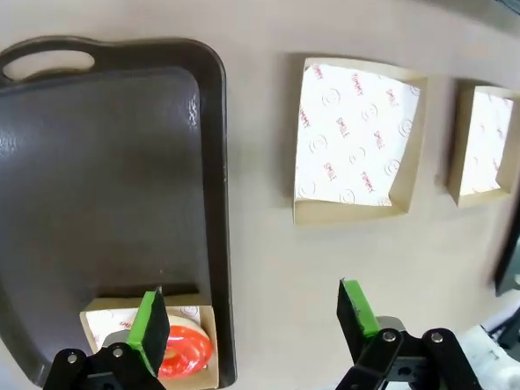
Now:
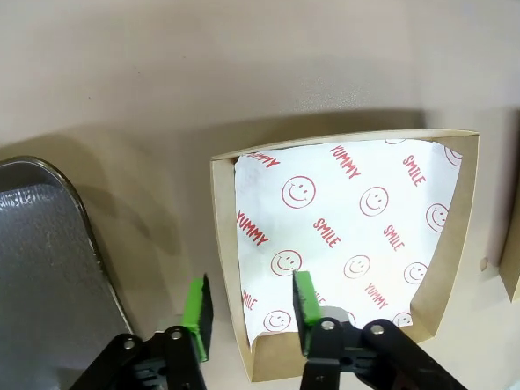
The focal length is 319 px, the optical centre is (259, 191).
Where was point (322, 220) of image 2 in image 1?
[341, 119]
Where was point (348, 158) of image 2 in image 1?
[358, 83]
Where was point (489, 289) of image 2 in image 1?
[442, 203]
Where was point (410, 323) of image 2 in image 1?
[390, 204]
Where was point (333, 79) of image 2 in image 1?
[354, 41]
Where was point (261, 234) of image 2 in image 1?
[307, 121]
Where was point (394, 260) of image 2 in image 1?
[379, 155]
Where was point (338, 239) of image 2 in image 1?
[348, 133]
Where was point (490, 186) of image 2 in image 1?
[437, 122]
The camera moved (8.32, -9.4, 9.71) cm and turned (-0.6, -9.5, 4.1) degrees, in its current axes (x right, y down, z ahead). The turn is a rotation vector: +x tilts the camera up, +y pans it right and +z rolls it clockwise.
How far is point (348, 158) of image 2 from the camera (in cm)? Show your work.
Match in image 1: (358, 83)
Lens distortion: too large to triangulate
Depth by eye ≈ 15.9 cm
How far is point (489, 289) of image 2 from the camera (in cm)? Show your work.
Match in image 1: (442, 203)
Lens distortion: too large to triangulate
Depth by eye ≈ 22.8 cm
